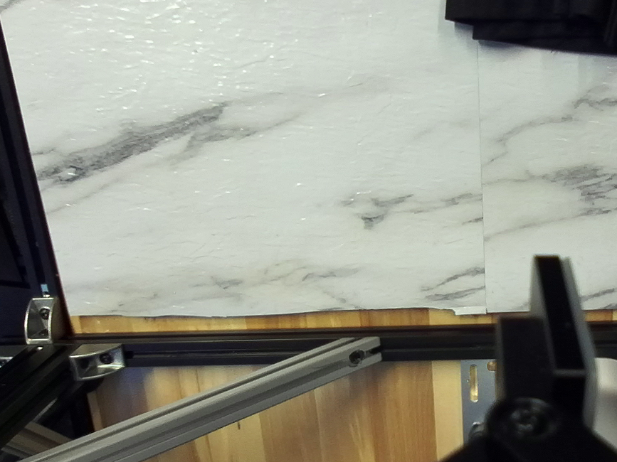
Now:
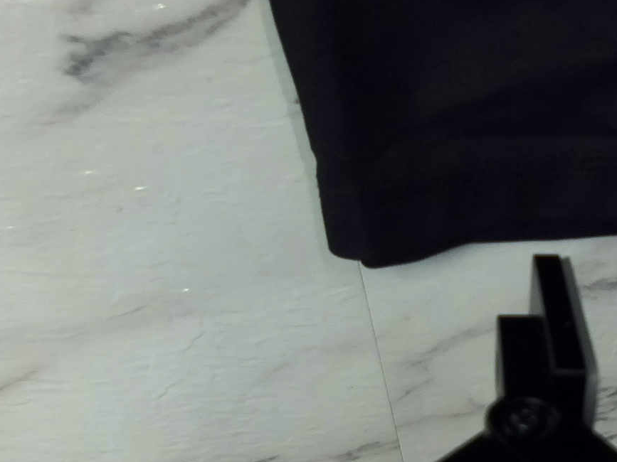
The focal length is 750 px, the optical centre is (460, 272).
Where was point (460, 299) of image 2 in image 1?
[528, 101]
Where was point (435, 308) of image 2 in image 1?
[514, 104]
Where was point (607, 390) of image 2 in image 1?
[605, 175]
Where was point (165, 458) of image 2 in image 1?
[350, 186]
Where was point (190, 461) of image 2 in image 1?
[363, 191]
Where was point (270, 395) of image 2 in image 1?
[416, 150]
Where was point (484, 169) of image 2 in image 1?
[549, 13]
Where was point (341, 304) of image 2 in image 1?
[465, 95]
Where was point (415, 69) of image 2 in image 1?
out of view
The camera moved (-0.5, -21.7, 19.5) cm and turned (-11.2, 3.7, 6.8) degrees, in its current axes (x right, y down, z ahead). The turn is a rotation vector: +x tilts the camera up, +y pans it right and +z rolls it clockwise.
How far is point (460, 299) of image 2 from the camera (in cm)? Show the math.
Match in image 1: (528, 101)
Lens distortion: small
Corrected for the turn = (528, 101) rotated by (11.2, -3.7, -6.8) degrees = (451, -66)
Disparity in y = -66 − 299 = -365 px
Pixels from centre = -66 − 272 = -338 px
Depth = (focal length × move down − pixels from centre × move ahead) ÷ disparity = (750 × (-21.7) − (-338) × 19.5) ÷ (-365) = (-16275 − (-6591)) ÷ (-365) = -9684 ÷ (-365) = 26.5 cm
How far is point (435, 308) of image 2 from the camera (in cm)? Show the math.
Match in image 1: (514, 104)
Lens distortion: small
Corrected for the turn = (514, 104) rotated by (11.2, -3.7, -6.8) degrees = (437, -61)
Disparity in y = -61 − 308 = -369 px
Pixels from centre = -61 − 272 = -333 px
Depth = (focal length × move down − pixels from centre × move ahead) ÷ disparity = (750 × (-21.7) − (-333) × 19.5) ÷ (-369) = (-16275 − (-6493.5)) ÷ (-369) = -9781.5 ÷ (-369) = 26.5 cm
